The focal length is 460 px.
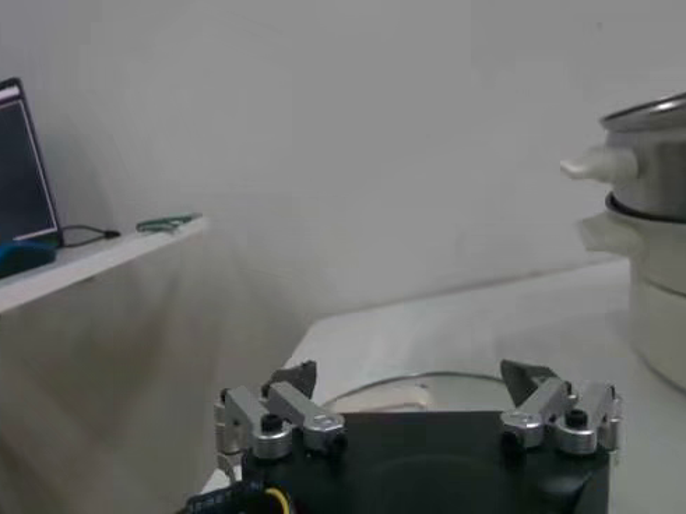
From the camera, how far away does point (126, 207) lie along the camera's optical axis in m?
0.826

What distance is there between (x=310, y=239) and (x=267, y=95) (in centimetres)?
23.1

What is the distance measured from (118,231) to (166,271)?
107 mm

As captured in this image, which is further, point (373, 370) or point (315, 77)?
point (315, 77)

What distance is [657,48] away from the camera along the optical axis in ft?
1.882

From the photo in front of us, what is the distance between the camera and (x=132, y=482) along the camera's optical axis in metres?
0.998

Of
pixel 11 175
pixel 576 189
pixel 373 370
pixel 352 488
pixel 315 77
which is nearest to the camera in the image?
pixel 352 488

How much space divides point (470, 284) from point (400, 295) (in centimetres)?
11.5

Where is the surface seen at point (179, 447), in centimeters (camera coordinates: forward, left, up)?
(94.4, 32.6, -38.2)

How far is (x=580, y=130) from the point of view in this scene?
24.60 inches

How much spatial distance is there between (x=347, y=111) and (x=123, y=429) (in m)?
0.772

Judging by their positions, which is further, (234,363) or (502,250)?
(234,363)

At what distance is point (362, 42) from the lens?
26.08 inches

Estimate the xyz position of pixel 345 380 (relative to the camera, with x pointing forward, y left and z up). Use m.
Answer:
(0.539, -0.004, -0.145)

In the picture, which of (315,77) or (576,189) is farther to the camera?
(315,77)

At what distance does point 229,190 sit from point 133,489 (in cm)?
69.3

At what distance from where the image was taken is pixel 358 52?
0.668m

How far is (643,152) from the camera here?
308 millimetres

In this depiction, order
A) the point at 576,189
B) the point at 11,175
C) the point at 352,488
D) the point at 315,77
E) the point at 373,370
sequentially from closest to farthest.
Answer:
the point at 352,488 → the point at 373,370 → the point at 576,189 → the point at 315,77 → the point at 11,175

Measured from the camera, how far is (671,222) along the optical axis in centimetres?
29.4

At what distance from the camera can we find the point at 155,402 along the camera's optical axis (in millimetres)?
927

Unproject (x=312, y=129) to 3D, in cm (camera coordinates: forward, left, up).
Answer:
(71.5, 4.5, 19.5)

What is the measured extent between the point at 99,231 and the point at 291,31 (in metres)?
0.465
